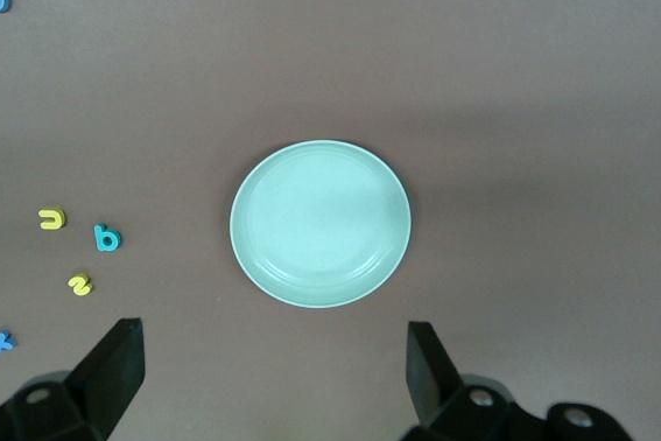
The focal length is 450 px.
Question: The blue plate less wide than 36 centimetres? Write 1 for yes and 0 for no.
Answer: 1

